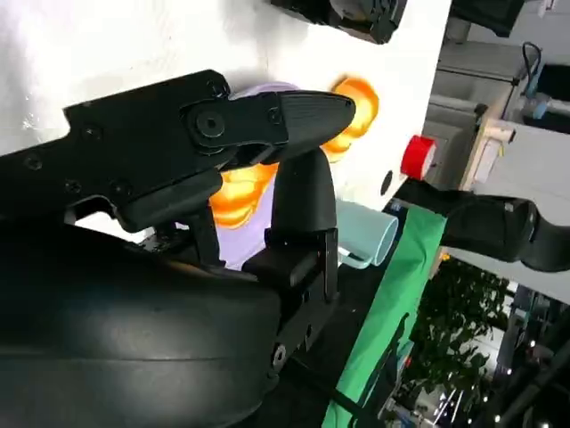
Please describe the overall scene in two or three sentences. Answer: A black gripper extends over a white work surface, partly covering shiny orange items and a lavender object beneath them. A pale teal mug, a red and white cylindrical object and a strip of green material are nearby. Leafy plants and assorted equipment are visible in the background.
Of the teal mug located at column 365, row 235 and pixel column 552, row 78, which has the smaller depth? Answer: The teal mug located at column 365, row 235.
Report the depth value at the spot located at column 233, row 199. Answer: 0.272 m.
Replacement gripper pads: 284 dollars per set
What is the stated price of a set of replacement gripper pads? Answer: The stated price is 284 dollars per set.
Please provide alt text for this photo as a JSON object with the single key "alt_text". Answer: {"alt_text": "A black robotic gripper reaching over items on a white tabletop in a cluttered room."}
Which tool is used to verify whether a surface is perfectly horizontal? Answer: A spirit level
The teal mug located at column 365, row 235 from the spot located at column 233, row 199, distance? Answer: 0.280 m.
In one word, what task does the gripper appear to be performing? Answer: Grasping
